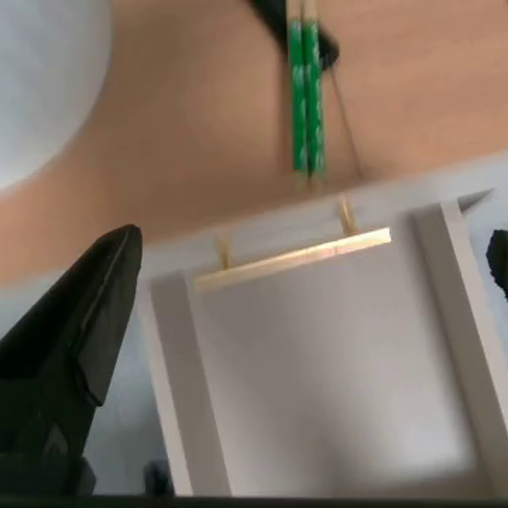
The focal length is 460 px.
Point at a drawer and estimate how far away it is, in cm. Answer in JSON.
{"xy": [335, 394], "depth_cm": 59.3}
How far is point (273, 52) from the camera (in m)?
0.223
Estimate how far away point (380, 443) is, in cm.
57.7
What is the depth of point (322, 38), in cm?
21.2
